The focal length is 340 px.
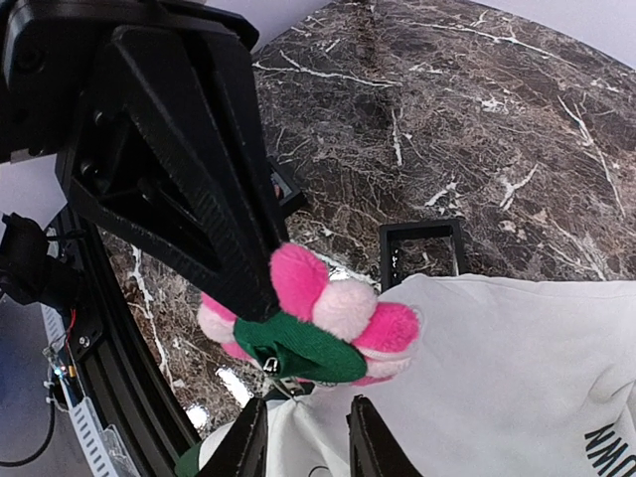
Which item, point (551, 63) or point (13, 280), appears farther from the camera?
point (551, 63)

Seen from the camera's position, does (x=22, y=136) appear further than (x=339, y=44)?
No

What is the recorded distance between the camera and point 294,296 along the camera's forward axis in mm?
77

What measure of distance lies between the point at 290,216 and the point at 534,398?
0.272m

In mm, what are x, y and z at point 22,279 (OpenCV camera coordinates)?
(-308, 44, 274)

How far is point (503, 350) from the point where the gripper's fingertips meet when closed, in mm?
187

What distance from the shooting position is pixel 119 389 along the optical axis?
305 mm

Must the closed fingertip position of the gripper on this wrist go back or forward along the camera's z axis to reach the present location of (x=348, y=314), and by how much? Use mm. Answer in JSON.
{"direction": "back", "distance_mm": 18}

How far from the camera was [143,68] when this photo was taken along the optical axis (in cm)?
6.4

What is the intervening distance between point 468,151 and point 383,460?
32.3cm

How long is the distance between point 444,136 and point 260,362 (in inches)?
12.55

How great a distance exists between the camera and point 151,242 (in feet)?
0.294

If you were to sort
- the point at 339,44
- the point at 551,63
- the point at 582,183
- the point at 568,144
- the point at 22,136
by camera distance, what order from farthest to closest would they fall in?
the point at 339,44, the point at 551,63, the point at 568,144, the point at 582,183, the point at 22,136

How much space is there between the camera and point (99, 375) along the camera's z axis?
320 mm

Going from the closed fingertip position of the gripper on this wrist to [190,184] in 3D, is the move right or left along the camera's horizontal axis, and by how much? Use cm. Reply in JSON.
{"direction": "left", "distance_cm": 2.8}

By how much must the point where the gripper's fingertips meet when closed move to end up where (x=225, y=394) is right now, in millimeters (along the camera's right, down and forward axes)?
(-75, 85, 182)

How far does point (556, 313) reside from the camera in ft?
0.710

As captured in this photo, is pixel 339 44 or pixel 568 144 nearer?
pixel 568 144

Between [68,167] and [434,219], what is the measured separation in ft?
0.918

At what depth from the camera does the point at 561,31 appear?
354mm

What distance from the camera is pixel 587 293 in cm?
21.4

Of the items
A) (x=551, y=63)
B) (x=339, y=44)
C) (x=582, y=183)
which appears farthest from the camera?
(x=339, y=44)

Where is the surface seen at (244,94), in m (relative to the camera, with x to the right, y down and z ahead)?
(-0.018, -0.042, 0.091)

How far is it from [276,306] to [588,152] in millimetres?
372

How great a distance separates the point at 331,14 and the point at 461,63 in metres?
0.283

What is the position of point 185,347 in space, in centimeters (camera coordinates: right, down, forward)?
(-12.2, 10.6, 30.9)

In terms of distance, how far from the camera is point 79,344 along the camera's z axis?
0.340 meters
